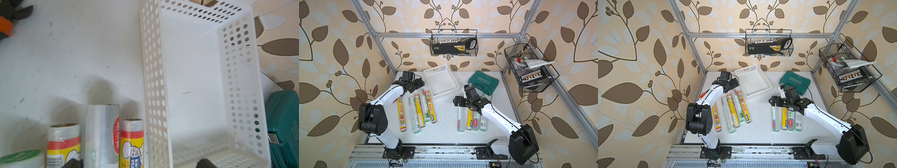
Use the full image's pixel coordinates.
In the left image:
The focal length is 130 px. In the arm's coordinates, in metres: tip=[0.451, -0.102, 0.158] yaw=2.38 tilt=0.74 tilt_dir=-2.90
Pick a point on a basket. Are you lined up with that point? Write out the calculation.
Basket: pixel (153, 74)
Spot straight below the gripper: (107, 138)
Offset right in the picture ≈ 0.071 m
Offset up in the picture ≈ 0.090 m
Picture right, in the arm's axes = (cos(yaw), sin(yaw)) = (cos(2.38), sin(2.38)) = (-0.724, 0.690)
Picture up, in the arm's axes = (-sin(yaw), cos(yaw)) = (-0.690, -0.724)
Move = offset right × picture right + offset up × picture up = 0.071 × (-0.724, 0.690) + 0.090 × (-0.690, -0.724) = (-0.114, -0.016) m
Goal = tip + move = (0.451, -0.102) + (-0.114, -0.016) = (0.337, -0.118) m
Distance to move = √((-0.114)² + (-0.016)²) = 0.115 m
Lined up (within 0.02 m)? 0.115 ≥ 0.02, so no
